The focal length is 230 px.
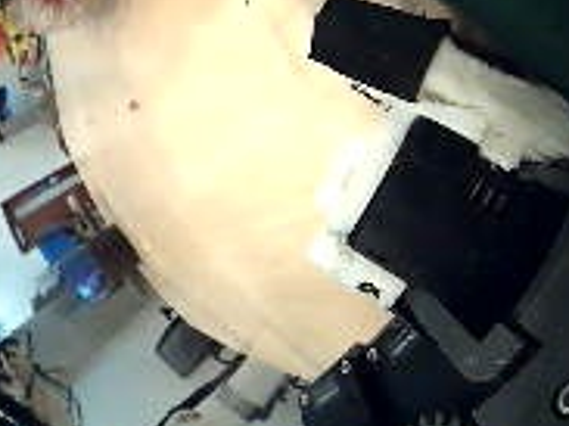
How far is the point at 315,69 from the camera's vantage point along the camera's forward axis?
5.7 centimetres

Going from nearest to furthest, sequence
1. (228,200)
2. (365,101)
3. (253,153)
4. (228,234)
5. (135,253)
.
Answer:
1. (365,101)
2. (253,153)
3. (228,200)
4. (228,234)
5. (135,253)

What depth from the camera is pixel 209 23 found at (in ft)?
0.21

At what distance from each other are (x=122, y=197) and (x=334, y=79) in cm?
33.6

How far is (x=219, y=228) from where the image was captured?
5.93 inches

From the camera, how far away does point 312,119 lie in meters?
0.07

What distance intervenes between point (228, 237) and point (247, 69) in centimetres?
10.6

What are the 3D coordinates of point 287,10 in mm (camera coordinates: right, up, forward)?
(0, 55, 49)

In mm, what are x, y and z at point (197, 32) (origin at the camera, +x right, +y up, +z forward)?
(-36, 66, 70)

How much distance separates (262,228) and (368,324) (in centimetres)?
8.1

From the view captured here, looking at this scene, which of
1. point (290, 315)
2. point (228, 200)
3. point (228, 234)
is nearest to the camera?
point (228, 200)

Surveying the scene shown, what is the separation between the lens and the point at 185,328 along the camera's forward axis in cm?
215.8

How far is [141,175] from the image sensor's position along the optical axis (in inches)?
7.54

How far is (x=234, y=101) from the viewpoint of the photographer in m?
0.08

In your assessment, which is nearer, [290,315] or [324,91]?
[324,91]

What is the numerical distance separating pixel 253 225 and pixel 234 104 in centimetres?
6.3

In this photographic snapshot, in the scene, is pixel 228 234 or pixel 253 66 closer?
pixel 253 66

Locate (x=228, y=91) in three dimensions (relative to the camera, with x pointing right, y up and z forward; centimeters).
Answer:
(-2.2, 4.4, 7.9)

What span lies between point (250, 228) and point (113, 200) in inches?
14.39

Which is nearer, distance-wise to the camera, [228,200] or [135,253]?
[228,200]

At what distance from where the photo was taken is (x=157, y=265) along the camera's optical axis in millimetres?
416

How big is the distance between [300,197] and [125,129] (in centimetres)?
16.1

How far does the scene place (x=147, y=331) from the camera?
7.527ft
